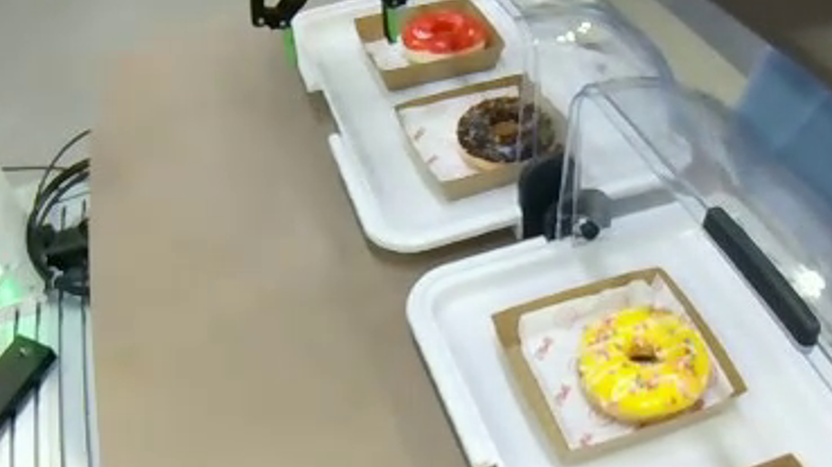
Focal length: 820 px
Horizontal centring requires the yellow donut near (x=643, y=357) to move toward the left.
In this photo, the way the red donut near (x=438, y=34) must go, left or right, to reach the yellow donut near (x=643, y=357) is right.
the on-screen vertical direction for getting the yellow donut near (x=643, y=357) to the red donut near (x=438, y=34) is up
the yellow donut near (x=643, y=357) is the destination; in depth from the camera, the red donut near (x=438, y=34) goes closer
